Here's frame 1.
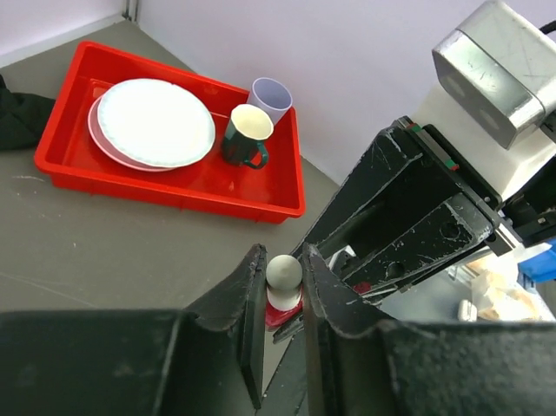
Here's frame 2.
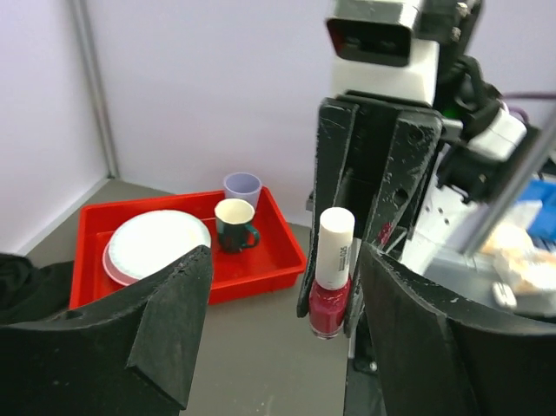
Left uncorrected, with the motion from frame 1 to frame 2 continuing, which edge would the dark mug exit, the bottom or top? bottom
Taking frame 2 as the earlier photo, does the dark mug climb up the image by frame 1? yes
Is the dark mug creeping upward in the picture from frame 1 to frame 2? no
